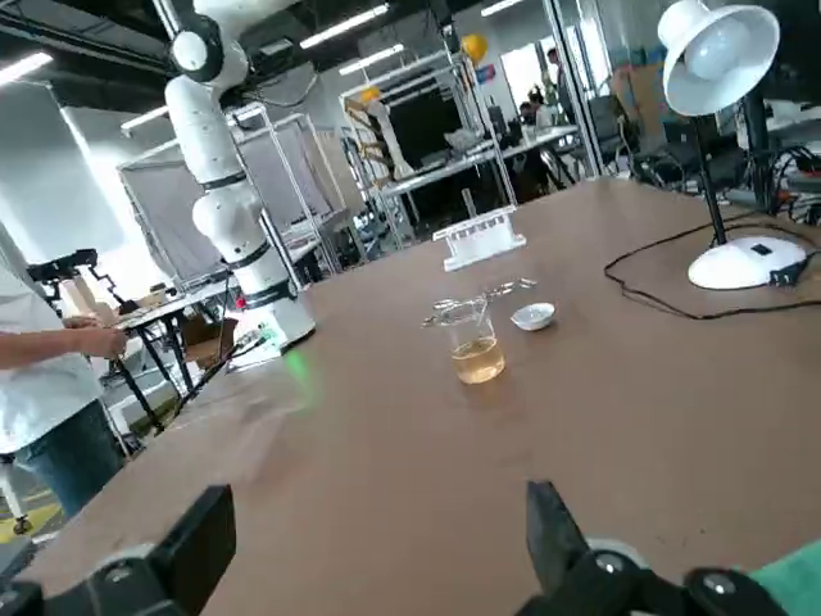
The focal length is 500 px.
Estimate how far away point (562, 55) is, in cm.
156.9
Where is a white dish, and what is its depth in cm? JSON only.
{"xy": [534, 317], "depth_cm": 77.3}
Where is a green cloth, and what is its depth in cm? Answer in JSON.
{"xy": [790, 578], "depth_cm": 29.2}
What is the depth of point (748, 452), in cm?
40.9
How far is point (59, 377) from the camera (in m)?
1.276
